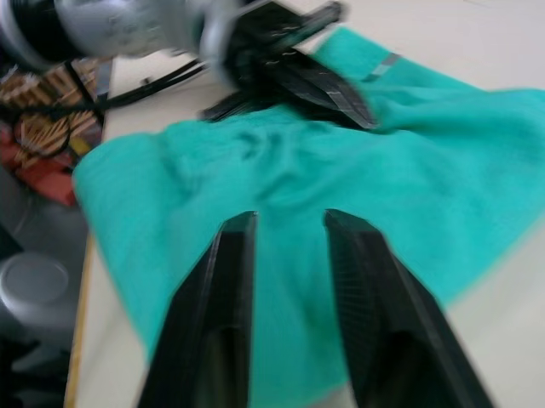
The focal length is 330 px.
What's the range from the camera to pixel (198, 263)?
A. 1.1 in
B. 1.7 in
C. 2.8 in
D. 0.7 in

C

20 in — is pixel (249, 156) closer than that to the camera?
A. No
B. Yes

B

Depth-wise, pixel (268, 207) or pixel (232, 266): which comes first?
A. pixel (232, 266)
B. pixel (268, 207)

A

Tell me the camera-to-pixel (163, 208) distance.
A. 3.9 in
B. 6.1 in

B

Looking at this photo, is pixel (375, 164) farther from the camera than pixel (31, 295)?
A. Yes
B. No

B

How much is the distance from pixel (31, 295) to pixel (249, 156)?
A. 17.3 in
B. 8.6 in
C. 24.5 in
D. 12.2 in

D

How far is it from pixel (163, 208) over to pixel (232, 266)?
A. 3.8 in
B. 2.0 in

A

